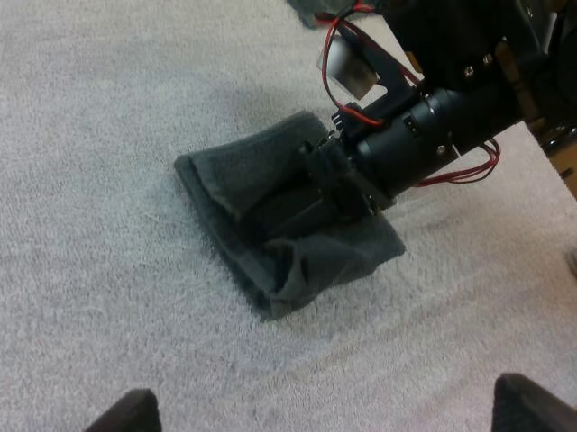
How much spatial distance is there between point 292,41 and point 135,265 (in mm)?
241

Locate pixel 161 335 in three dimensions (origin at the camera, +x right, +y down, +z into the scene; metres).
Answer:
(-0.090, 0.071, 0.356)

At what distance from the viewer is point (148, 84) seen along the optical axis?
398mm

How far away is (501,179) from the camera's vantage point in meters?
0.568

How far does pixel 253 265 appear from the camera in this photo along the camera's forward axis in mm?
397

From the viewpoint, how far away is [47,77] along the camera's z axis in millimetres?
362

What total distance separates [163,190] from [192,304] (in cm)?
8.2

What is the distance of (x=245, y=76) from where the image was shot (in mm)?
442

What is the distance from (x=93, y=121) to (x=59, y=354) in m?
0.152

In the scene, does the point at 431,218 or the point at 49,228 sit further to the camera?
the point at 431,218

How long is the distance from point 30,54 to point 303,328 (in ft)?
0.866

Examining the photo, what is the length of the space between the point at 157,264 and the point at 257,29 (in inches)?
8.65

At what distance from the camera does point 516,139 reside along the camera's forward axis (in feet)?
1.965

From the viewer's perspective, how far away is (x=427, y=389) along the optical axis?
0.449 m

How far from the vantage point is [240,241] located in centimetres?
39.8

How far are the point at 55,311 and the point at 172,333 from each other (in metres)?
0.072

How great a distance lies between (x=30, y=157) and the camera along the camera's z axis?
1.129 ft

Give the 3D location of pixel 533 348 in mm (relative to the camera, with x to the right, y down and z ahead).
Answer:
(219, 117, 523)

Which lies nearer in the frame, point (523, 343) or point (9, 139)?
point (9, 139)

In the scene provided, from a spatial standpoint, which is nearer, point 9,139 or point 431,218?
point 9,139

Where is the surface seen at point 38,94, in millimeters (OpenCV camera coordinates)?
(-169, -85, 357)
